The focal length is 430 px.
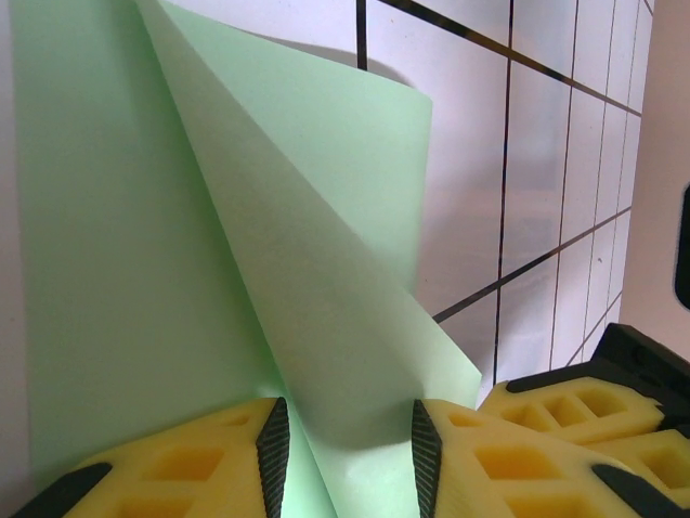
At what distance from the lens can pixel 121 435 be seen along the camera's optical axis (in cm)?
7.3

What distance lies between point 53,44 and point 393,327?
3.07 inches

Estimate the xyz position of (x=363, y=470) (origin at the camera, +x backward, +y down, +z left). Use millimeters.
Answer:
(-103, 51, -4)

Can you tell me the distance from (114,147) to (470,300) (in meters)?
0.146

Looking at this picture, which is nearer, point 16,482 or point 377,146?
point 16,482

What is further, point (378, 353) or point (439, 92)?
point (439, 92)

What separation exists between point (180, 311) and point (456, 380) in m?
0.073

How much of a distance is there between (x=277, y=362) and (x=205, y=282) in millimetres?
25

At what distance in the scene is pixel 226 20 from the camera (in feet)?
0.261

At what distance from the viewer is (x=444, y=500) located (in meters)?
0.070

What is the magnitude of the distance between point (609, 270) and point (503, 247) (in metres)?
0.297

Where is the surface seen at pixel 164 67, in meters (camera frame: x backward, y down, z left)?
(-0.070, -0.031, 0.030)

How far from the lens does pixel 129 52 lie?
0.067m

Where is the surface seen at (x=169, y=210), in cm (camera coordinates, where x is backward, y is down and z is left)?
(-7.5, -0.9, 3.1)

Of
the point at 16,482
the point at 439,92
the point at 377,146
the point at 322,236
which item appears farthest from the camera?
the point at 439,92

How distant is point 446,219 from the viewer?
0.154 metres

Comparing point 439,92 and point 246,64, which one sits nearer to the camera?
point 246,64

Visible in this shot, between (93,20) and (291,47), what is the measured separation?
4.0 cm

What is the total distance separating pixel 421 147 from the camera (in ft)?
0.442

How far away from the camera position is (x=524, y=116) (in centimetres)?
20.1

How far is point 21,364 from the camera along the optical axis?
0.200 ft

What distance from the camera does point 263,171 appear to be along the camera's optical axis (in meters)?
0.081

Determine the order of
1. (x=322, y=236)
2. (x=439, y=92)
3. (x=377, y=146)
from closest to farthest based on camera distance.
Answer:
(x=322, y=236) < (x=377, y=146) < (x=439, y=92)
